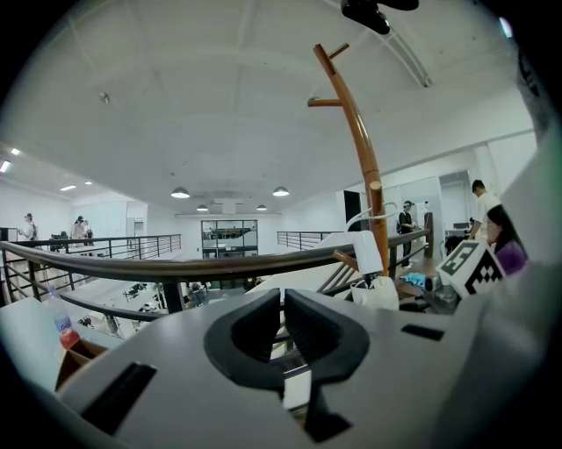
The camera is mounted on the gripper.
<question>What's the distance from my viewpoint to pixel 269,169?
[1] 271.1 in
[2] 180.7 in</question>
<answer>2</answer>
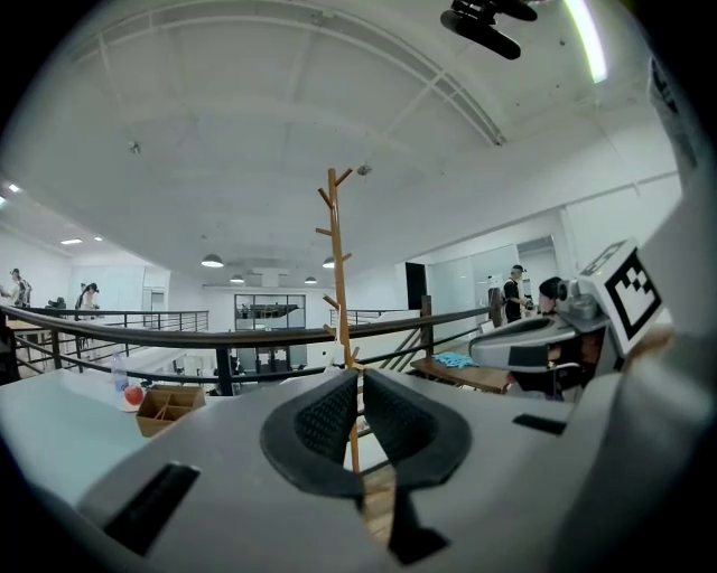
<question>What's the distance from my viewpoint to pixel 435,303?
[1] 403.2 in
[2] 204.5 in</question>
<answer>2</answer>
